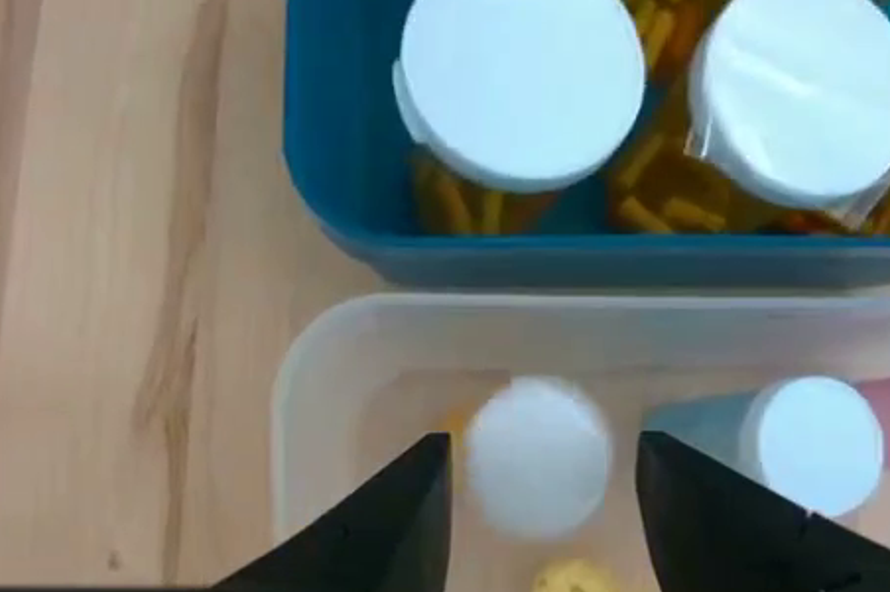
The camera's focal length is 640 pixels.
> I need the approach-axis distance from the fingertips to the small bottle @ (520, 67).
1.1 in
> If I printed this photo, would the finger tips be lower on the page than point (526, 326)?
yes
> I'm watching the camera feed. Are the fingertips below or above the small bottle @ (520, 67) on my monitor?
below
